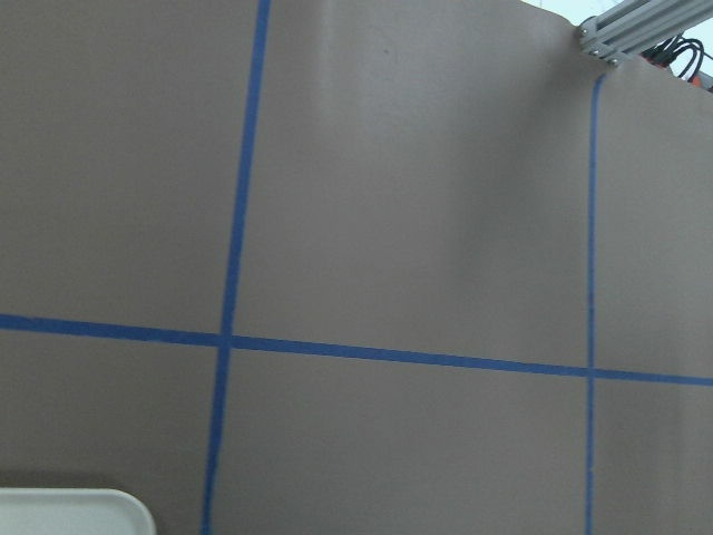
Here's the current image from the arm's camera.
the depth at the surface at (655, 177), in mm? 647 millimeters
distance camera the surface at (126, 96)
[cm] 39.0 centimeters
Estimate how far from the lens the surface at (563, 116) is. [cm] 58.5 centimeters
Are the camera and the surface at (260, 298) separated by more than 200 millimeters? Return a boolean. true
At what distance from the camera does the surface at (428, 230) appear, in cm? 49.5 centimeters
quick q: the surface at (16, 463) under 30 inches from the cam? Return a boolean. true
